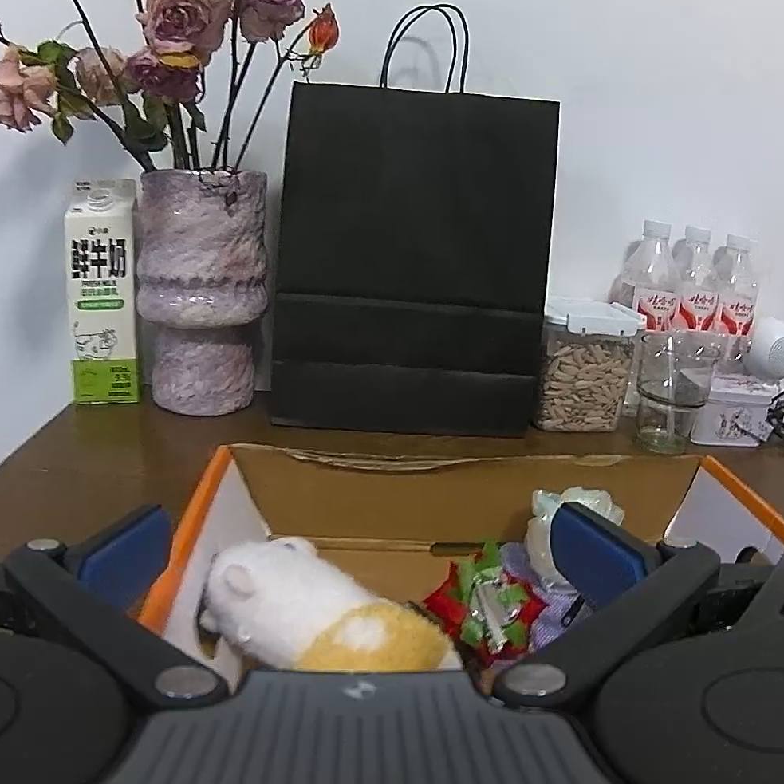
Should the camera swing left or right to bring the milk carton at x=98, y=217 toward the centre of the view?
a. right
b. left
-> b
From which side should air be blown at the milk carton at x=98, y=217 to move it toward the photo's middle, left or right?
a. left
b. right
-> a
